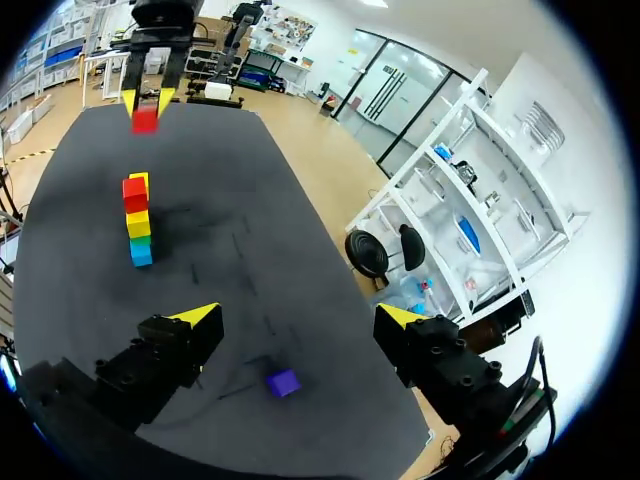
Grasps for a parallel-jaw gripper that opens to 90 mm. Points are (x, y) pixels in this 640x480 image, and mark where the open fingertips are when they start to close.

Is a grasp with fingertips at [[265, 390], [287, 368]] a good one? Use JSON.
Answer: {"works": true}

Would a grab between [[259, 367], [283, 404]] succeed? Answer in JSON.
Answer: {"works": true}

